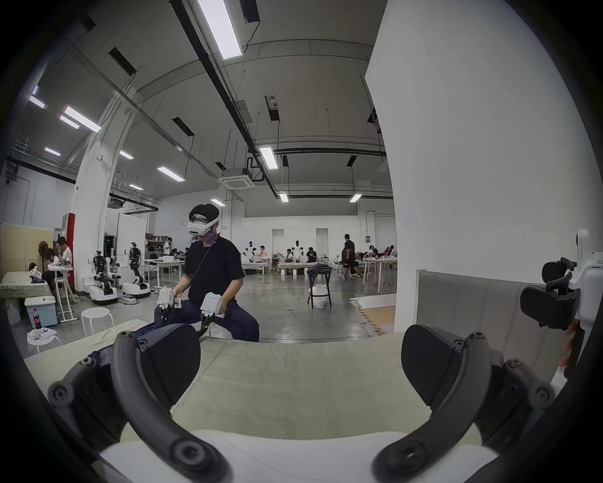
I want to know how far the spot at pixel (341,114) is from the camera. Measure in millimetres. 4785 millimetres
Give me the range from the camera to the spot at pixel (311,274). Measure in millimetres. 3013 millimetres
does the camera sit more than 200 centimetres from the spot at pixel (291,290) Yes
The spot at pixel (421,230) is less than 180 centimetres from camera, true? Yes
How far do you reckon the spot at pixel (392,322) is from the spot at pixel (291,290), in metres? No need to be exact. 2.98 metres
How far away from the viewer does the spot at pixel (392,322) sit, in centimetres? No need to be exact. 204 centimetres
